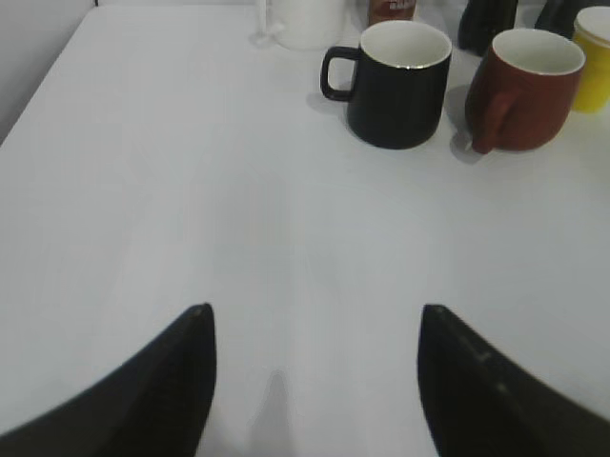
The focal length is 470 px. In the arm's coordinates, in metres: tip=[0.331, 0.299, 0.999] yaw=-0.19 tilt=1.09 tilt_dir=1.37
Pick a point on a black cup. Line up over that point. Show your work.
Black cup: at (396, 83)
Going straight down, the gripper lands: below the image
Error right in the image ≈ 0.076 m
Error up in the image ≈ 0.291 m
Image right, in the arm's axes = (cos(yaw), sin(yaw)) = (cos(-0.19), sin(-0.19)) = (0.982, -0.189)
Image up, in the arm's axes = (-sin(yaw), cos(yaw)) = (0.189, 0.982)
Move = error right · image right + error up · image up = 0.076 · (0.982, -0.189) + 0.291 · (0.189, 0.982) = (0.130, 0.271) m
Goal = tip + move = (0.331, 0.299) + (0.130, 0.271) = (0.461, 0.570) m
Distance to move = √(0.130² + 0.271²) = 0.301 m
Lined up before the move (within 0.02 m)? 0.301 ≥ 0.02, so no
